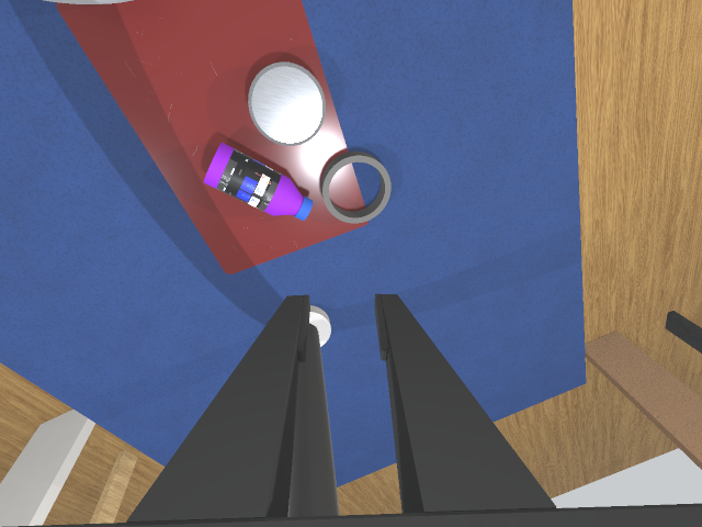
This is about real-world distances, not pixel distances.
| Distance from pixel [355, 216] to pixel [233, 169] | 17.0 cm |
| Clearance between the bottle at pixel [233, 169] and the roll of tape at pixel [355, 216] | 1.4 cm |
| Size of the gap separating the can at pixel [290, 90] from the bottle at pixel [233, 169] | 3.1 cm |
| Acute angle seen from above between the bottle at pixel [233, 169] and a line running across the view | 32 deg |
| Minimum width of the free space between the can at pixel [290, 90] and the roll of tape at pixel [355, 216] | 4.3 cm |
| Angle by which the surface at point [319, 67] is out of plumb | 89 deg |
